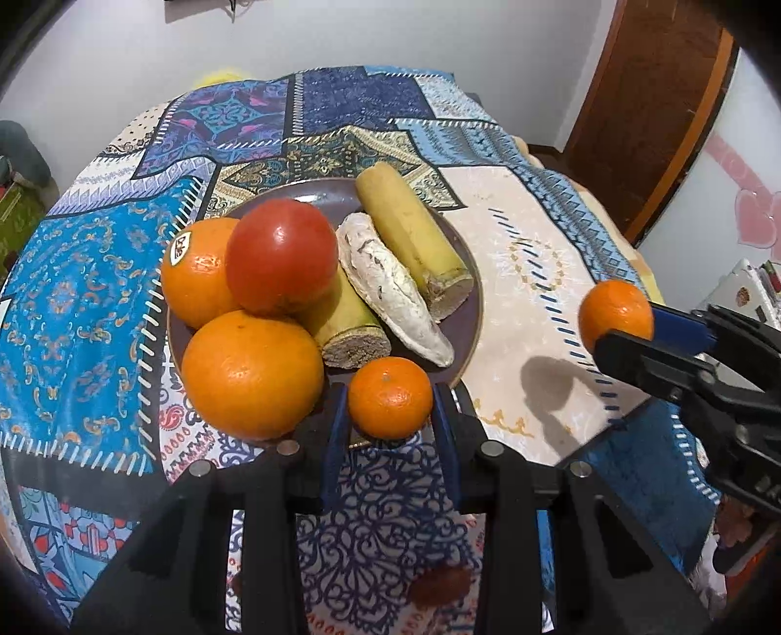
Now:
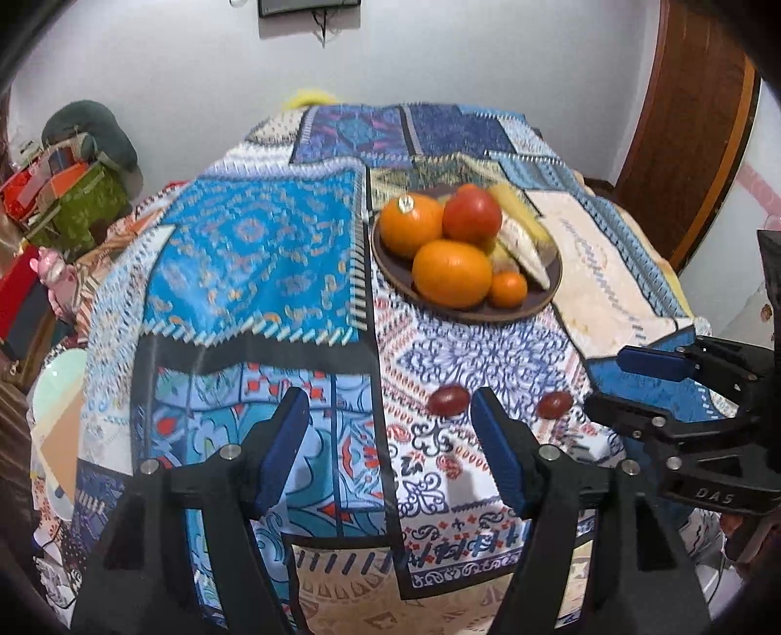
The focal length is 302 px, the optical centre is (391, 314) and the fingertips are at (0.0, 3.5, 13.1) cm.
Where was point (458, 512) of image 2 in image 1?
out of view
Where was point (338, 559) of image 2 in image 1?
out of view
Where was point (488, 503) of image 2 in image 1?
out of view
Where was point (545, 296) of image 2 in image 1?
[445, 379]
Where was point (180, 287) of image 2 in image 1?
[14, 387]
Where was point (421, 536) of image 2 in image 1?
out of view
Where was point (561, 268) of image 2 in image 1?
[480, 310]
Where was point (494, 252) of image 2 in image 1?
[335, 318]
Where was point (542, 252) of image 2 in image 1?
[436, 298]
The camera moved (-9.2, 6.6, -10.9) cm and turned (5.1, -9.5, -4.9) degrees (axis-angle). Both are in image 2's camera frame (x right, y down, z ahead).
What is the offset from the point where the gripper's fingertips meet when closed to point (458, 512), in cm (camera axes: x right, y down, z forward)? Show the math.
In image 1: out of view, so can't triangulate
Depth by eye ≈ 14.2 cm
Right of the camera ≈ 3.8 cm
Down from the camera ≈ 11.3 cm
From the fingertips = (right, down, depth) - fingertips = (3.8, 11.3, 14.2) - (0.0, 3.5, 13.1) = (3.8, 7.8, 1.1) cm
Would closing now pinch that exact spot? no
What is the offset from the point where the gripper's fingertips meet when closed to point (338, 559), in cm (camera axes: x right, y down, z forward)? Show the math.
In image 1: out of view, so can't triangulate
Depth by eye ≈ 11.9 cm
Right of the camera ≈ -2.8 cm
Down from the camera ≈ 13.0 cm
From the fingertips = (right, down, depth) - fingertips = (-2.8, 13.0, 11.9) - (0.0, 3.5, 13.1) = (-2.8, 9.5, -1.2) cm
Would closing now pinch that exact spot? no
